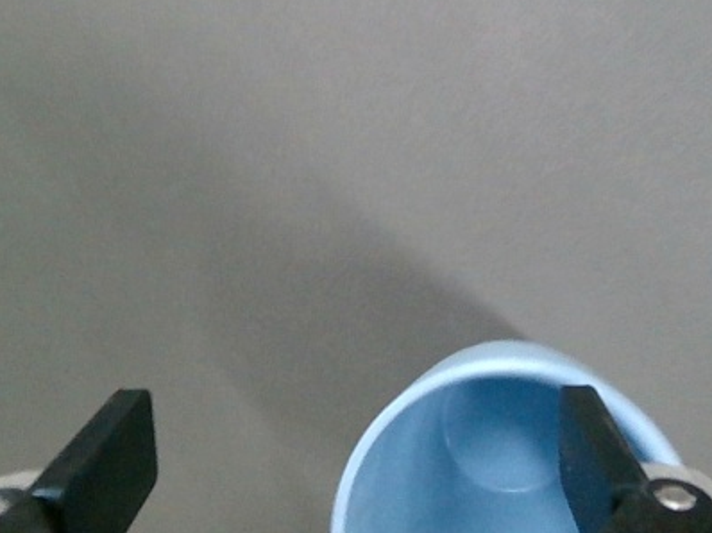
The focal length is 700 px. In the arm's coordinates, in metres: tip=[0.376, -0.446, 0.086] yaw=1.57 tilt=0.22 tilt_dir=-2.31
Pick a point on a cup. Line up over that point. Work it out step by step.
Cup: pixel (469, 487)
Spot straight below the gripper: (373, 413)
Error right in the image ≈ 0.019 m
Error up in the image ≈ -0.043 m
Image right, in the arm's axes = (cos(yaw), sin(yaw)) = (cos(1.57), sin(1.57)) = (0.001, 1.000)
Image up, in the arm's axes = (-sin(yaw), cos(yaw)) = (-1.000, 0.001)
Move = error right × image right + error up × image up = 0.019 × (0.001, 1.000) + (-0.043) × (-1.000, 0.001) = (0.043, 0.019) m
New position = tip + move = (0.376, -0.446) + (0.043, 0.019) = (0.419, -0.427) m
Distance to move = √(0.043² + 0.019²) = 0.047 m
Already lined up (within 0.02 m)? 0.047 ≥ 0.02, so no
